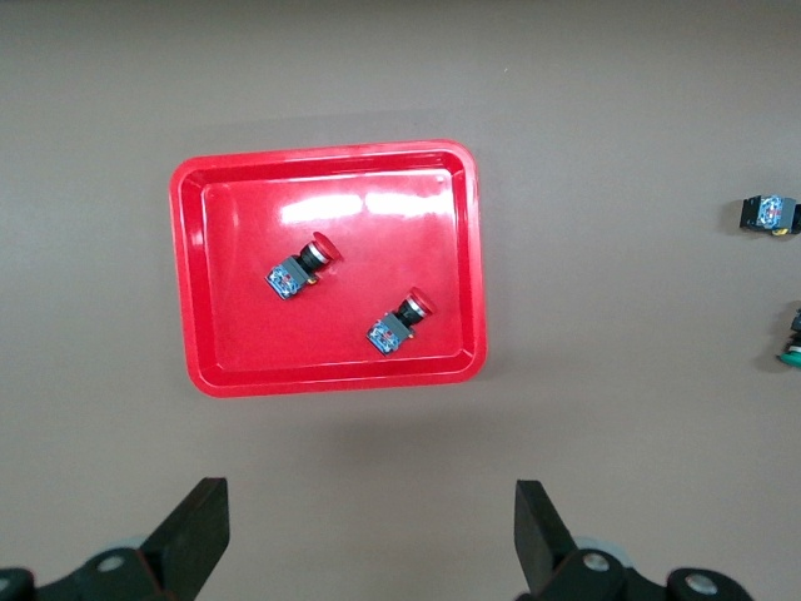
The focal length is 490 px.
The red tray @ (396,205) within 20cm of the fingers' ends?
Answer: no
